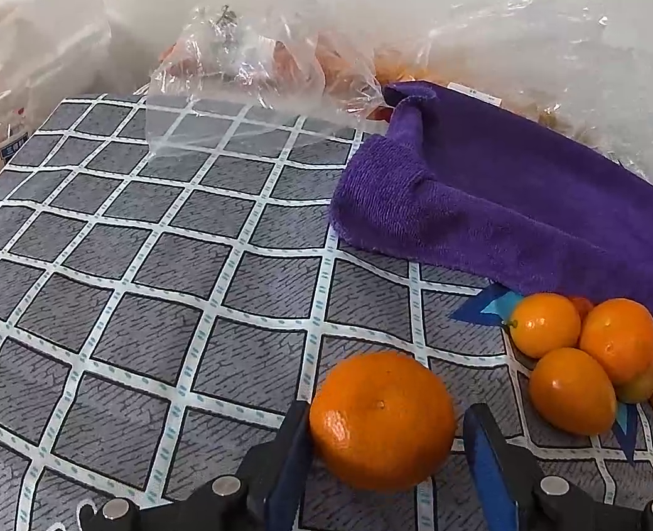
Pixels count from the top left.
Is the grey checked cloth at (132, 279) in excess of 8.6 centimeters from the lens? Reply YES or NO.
YES

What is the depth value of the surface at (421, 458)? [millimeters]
The depth is 89 millimeters.

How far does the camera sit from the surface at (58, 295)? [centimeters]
Close to 13.7 centimeters.

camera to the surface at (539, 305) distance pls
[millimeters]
Looks like 146 millimeters.

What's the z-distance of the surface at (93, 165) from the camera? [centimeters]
20.9 centimeters or so.

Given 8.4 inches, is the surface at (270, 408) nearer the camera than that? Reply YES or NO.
YES

